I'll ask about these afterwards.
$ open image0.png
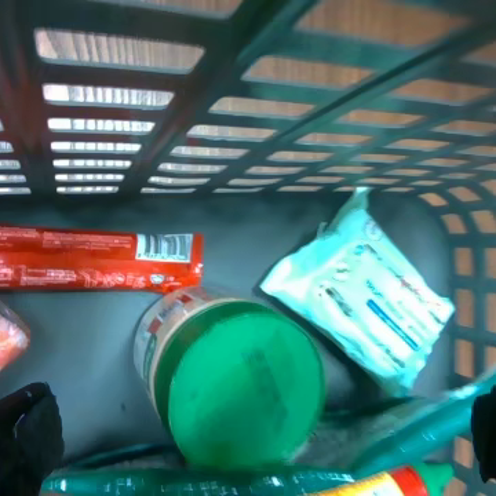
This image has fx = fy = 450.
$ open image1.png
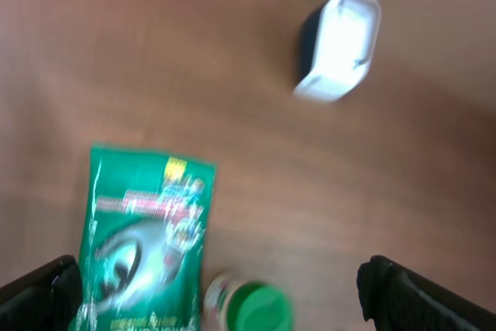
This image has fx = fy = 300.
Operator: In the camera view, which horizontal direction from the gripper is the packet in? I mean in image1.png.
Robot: Left.
